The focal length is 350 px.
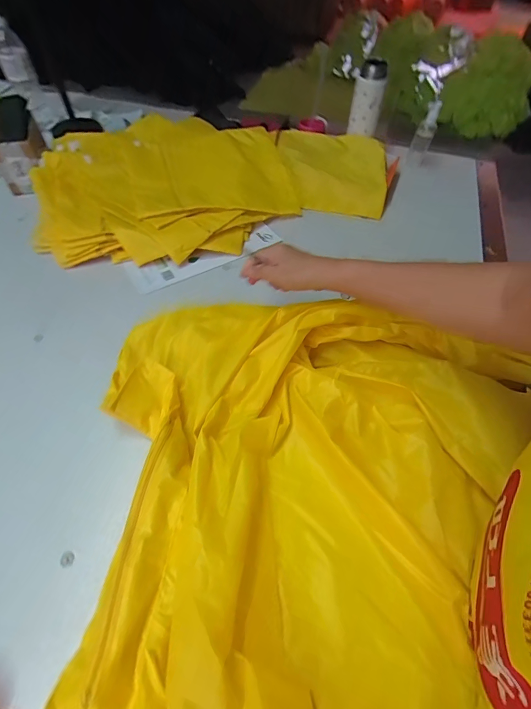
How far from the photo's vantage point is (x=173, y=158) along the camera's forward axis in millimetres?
760

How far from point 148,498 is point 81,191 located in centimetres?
61.9

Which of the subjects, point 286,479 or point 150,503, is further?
point 286,479

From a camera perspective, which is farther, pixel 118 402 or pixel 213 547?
pixel 118 402

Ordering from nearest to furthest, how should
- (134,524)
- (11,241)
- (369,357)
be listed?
1. (134,524)
2. (369,357)
3. (11,241)

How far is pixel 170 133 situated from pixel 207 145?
0.109 metres

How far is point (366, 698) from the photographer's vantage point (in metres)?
0.316

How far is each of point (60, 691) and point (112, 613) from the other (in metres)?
0.068

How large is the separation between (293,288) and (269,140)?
0.507 m

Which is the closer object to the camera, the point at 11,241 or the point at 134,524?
the point at 134,524

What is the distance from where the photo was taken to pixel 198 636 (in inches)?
11.80

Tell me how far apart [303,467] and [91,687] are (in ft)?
0.893

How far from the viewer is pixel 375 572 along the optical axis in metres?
0.375

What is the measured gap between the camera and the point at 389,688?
0.322 meters

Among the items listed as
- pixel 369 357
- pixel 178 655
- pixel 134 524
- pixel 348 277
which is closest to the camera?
pixel 178 655

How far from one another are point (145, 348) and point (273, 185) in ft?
1.539

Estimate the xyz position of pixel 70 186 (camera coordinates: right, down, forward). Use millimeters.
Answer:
(-386, -334, 699)

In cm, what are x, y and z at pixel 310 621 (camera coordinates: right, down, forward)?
(4.5, 26.5, 35.1)

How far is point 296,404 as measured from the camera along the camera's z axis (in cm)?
45.5

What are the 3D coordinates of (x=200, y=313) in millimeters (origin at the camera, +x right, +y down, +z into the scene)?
(-96, -59, 517)

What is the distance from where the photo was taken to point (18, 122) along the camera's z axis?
26.72 inches

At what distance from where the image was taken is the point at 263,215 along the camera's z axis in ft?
2.293

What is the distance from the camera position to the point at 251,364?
1.536ft
